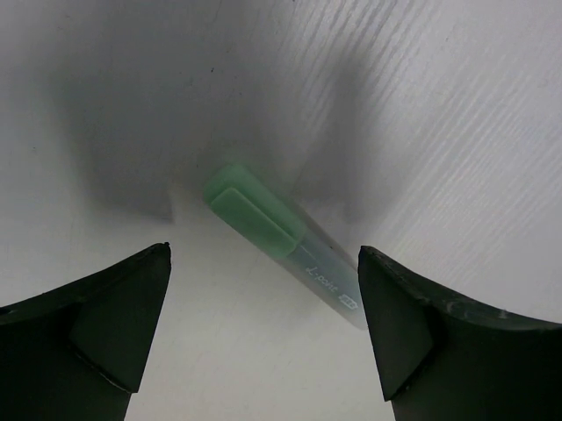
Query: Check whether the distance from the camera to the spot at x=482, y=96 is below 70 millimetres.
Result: Nope.
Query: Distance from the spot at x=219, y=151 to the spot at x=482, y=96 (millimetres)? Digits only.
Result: 106
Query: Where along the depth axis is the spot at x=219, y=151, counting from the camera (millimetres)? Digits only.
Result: 143
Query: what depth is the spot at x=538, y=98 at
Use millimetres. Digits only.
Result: 132
